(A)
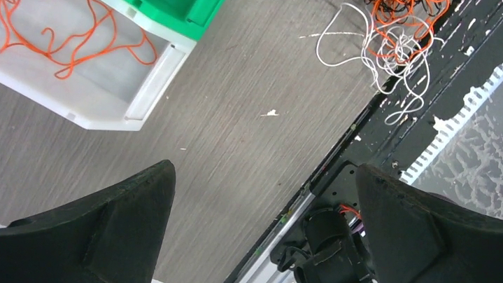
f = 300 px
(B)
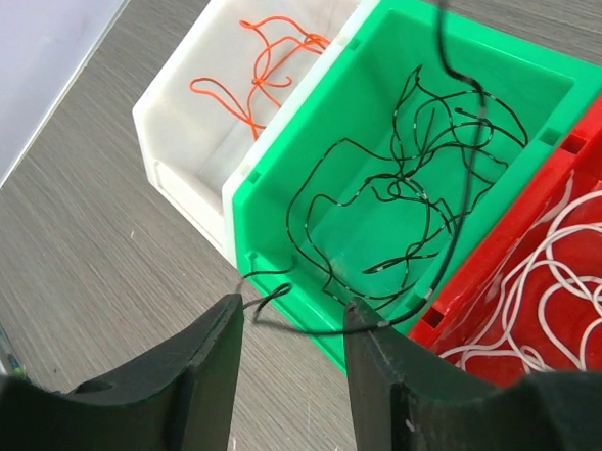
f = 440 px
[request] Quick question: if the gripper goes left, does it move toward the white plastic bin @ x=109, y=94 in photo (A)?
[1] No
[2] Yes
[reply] [2]
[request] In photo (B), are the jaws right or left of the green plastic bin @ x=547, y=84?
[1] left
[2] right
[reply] [1]
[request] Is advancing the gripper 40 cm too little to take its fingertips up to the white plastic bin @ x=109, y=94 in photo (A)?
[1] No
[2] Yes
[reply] [1]
